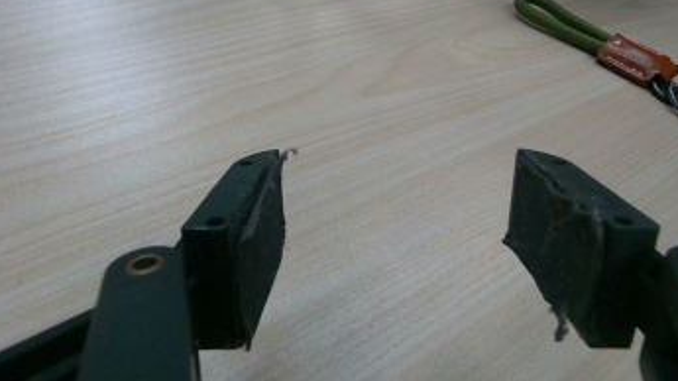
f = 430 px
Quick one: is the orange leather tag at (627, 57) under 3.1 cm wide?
Yes.
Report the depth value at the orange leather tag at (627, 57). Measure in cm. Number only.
24.1
